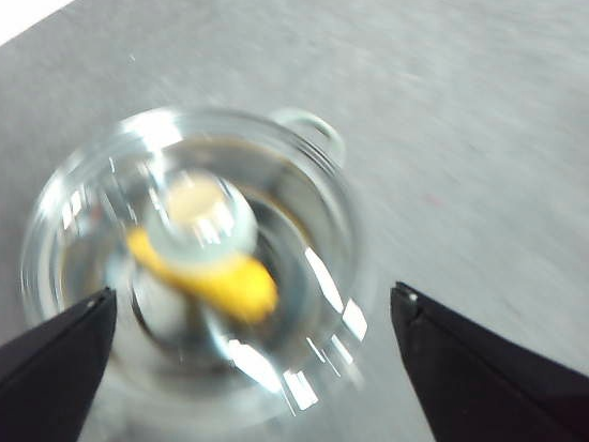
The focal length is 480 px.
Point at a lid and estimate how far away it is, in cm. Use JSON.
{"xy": [211, 215], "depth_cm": 29.6}
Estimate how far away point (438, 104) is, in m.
0.583
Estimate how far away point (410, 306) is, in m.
0.118
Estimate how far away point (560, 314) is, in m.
0.465
